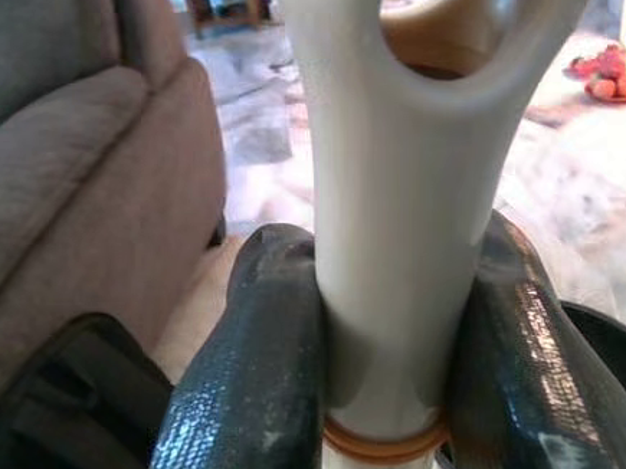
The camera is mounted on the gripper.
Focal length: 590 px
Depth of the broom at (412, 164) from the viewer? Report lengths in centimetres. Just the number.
5.9
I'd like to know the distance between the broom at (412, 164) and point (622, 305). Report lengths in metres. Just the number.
1.138
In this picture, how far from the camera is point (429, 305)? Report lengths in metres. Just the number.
0.071
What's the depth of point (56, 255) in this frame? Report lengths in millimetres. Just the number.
821
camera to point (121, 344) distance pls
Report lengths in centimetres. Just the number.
84.6
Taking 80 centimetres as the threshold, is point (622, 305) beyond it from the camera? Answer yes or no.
yes
